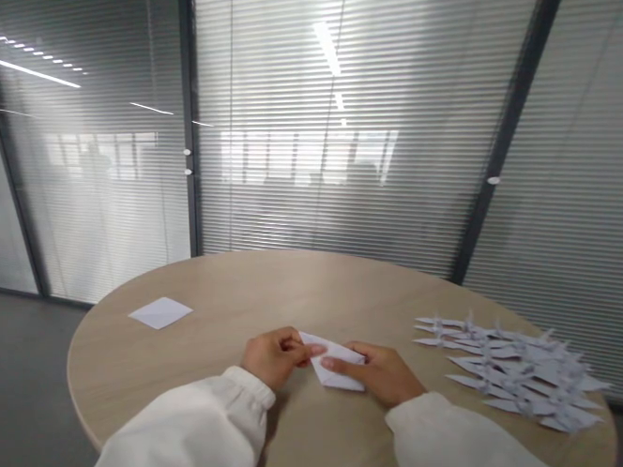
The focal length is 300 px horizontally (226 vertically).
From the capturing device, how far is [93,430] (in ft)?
0.93

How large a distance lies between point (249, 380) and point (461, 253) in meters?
1.14

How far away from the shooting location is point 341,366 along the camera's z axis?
0.37 metres

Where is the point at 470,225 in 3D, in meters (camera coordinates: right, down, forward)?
(0.545, -0.036, 1.195)

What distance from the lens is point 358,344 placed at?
392 millimetres

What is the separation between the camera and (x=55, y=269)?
175.5cm

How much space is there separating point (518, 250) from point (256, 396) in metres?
1.19

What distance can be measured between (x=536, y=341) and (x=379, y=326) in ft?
0.81

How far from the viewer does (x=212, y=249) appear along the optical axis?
1.36m

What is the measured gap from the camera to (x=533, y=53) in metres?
1.01

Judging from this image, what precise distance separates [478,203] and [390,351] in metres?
0.97

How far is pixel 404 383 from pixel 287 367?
12.5 cm

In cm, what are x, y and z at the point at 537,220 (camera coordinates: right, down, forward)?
(73.9, -5.8, 117.6)

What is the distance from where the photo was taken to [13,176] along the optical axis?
4.647 feet

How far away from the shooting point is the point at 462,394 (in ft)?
1.39

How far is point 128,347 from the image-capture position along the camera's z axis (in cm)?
40.5

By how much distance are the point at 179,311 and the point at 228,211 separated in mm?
851

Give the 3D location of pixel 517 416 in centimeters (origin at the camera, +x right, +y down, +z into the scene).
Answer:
(23.5, 28.5, 39.8)
